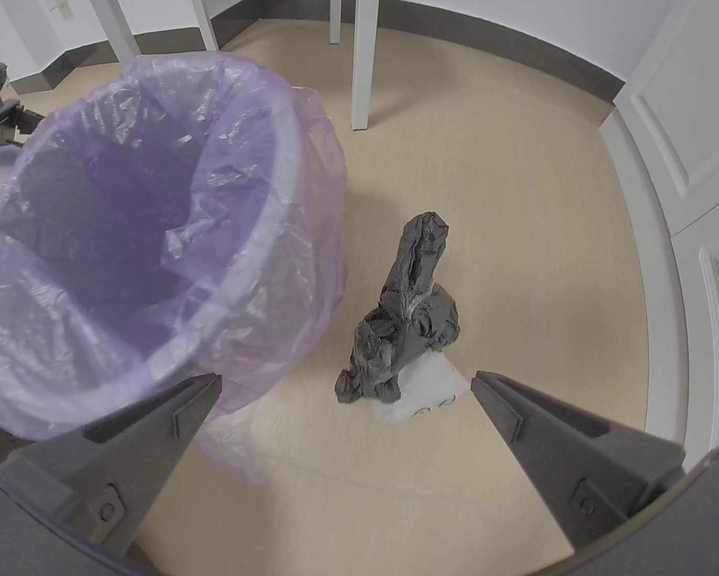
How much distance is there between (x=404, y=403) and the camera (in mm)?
254

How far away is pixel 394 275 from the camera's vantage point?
21.7 cm

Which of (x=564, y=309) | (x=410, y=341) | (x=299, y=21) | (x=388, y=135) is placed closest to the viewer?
(x=410, y=341)

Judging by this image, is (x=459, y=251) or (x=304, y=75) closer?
(x=459, y=251)

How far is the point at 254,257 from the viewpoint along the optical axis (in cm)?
9.1

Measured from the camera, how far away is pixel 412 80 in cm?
48.2

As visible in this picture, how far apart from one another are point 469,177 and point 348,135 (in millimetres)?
217

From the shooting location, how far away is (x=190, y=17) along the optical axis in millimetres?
380

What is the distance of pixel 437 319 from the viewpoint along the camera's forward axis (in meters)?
0.181

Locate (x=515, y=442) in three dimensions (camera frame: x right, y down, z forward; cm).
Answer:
(4.9, 5.0, 7.6)

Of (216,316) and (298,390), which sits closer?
(216,316)

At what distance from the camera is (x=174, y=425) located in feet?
0.212

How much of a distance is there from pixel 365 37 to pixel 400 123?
185 mm

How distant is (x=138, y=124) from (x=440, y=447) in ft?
1.427

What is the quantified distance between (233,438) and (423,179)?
435 mm

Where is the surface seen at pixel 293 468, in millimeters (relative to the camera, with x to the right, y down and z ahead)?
(-70, 202, 272)

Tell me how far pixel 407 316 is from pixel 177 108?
23.1cm

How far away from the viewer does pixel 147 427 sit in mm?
53

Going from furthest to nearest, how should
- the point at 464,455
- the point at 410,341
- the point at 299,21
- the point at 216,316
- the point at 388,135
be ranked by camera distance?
the point at 299,21 > the point at 388,135 > the point at 464,455 > the point at 410,341 > the point at 216,316

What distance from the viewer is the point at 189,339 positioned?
81 millimetres

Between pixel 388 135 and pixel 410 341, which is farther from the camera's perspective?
pixel 388 135

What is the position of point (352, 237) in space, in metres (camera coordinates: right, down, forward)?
(-0.009, -0.068, 0.361)

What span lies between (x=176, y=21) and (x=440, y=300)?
2.856 ft
